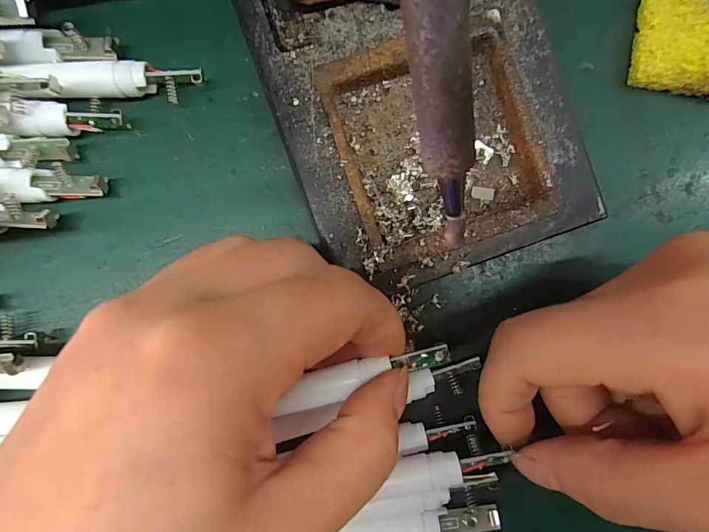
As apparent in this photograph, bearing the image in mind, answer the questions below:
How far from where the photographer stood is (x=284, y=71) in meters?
0.15

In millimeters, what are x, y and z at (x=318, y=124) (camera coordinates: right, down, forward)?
(-12, -49, 149)

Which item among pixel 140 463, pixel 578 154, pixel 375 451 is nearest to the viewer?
pixel 140 463

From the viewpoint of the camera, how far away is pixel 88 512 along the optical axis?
0.218ft

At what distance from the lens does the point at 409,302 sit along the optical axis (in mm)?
158

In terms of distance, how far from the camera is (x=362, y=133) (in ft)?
0.52

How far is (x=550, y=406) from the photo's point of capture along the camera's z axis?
0.13m

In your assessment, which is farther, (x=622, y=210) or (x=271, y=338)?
(x=622, y=210)

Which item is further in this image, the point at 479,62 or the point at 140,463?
the point at 479,62

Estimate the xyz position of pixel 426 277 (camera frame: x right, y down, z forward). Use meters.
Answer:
(0.025, 0.004, 0.148)

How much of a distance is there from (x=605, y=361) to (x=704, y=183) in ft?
0.37

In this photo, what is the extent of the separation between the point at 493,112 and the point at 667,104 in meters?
0.07

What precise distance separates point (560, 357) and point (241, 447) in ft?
0.26

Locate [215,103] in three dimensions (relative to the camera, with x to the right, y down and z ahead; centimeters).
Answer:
(-5.2, -6.0, 16.1)

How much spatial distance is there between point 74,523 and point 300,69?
5.51 inches

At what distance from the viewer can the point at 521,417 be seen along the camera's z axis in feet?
0.41

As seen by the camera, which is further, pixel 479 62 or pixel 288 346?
pixel 479 62

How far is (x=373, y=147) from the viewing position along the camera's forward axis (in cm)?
15.7

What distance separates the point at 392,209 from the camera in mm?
155

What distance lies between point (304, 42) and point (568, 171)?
0.339 feet

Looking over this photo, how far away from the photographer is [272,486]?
0.09m

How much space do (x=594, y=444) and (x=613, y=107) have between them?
0.414 ft

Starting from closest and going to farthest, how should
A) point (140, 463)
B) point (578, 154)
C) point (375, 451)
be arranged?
point (140, 463), point (375, 451), point (578, 154)
